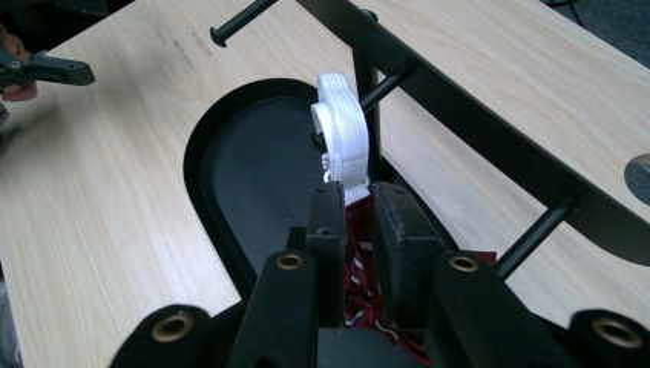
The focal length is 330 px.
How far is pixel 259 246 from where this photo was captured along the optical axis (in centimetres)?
29.3

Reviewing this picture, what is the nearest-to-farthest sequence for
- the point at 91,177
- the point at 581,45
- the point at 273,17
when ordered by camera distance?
the point at 581,45
the point at 91,177
the point at 273,17

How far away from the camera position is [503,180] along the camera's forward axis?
285mm

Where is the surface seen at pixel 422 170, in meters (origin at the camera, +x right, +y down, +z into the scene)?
(0.088, -0.012, 0.300)

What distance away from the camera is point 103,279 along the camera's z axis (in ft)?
1.003

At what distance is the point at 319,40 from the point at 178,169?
8.25 inches

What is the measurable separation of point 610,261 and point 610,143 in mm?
103

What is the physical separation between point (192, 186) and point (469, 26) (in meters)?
0.327

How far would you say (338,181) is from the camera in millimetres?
97

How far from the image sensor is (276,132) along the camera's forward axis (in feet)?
1.095

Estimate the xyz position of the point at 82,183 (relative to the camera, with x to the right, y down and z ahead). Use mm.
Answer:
(-258, -1, 352)

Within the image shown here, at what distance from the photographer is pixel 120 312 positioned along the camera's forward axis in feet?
0.958

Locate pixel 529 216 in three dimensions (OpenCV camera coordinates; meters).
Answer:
(0.167, 0.027, 0.270)

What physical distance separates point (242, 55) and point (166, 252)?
232mm

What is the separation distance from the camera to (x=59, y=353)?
0.940ft

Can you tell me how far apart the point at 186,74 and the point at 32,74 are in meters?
0.144

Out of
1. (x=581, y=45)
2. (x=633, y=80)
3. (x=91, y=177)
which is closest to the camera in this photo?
(x=633, y=80)

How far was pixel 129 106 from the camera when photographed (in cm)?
38.4

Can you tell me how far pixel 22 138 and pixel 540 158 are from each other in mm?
514

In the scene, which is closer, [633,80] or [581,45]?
[633,80]

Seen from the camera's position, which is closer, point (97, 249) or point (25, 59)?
point (25, 59)

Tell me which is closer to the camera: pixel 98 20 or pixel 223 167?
pixel 223 167

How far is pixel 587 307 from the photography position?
0.789 feet
